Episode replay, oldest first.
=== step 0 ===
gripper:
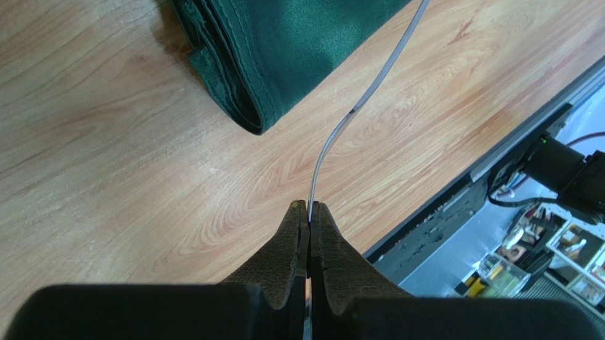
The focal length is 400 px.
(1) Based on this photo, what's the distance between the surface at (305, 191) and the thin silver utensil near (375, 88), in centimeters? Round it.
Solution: 7 cm.
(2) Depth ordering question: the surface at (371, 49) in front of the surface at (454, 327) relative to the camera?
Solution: Nope.
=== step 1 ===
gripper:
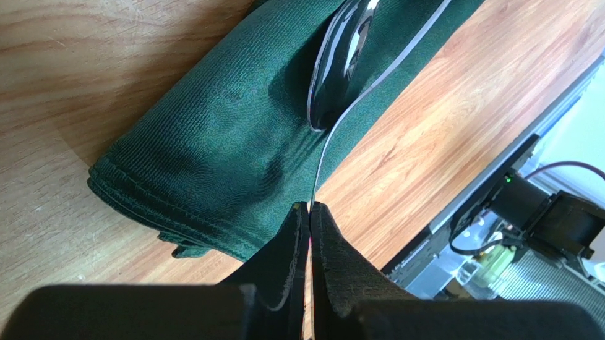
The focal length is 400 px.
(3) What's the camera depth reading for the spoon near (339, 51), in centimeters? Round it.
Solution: 13 cm.
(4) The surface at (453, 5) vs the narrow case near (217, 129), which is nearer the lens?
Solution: The narrow case near (217, 129).
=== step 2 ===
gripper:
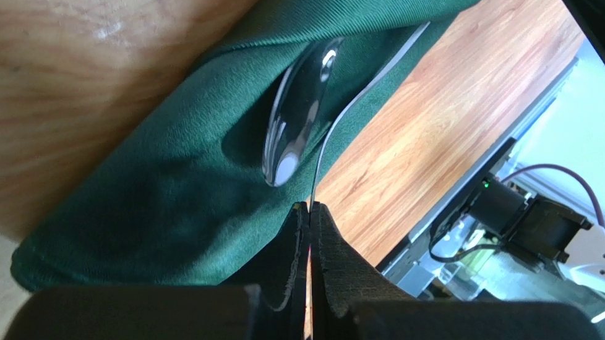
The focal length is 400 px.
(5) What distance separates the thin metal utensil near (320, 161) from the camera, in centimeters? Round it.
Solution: 16 cm.
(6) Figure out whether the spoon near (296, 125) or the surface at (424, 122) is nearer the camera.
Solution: The spoon near (296, 125).
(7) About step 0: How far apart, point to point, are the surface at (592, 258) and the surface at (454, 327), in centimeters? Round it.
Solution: 466 cm.
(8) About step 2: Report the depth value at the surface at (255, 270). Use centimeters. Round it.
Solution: 8 cm.
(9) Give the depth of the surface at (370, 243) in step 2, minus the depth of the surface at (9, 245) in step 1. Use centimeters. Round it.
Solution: 24 cm.
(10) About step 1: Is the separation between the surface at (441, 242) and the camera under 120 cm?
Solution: Yep.
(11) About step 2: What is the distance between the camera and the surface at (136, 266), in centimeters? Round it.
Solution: 12 cm.
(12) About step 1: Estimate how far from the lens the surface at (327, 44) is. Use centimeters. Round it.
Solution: 12 cm.
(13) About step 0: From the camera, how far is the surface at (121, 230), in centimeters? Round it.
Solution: 17 cm.
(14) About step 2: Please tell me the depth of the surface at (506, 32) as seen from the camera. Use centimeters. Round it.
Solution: 27 cm.
